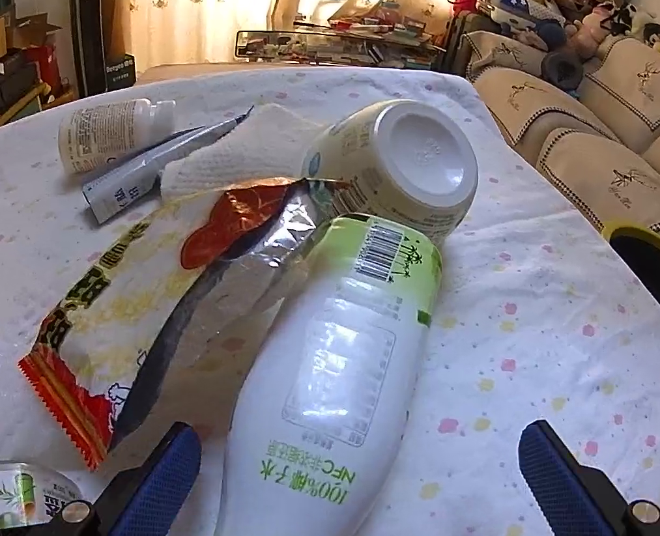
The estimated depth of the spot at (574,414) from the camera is 16 centimeters.
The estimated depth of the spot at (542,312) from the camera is 20 centimeters.
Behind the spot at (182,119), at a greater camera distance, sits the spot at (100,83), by 154 centimeters.
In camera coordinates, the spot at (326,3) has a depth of 227 centimeters.
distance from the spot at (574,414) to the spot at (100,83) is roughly 248 centimeters
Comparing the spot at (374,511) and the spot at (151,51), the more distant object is the spot at (151,51).
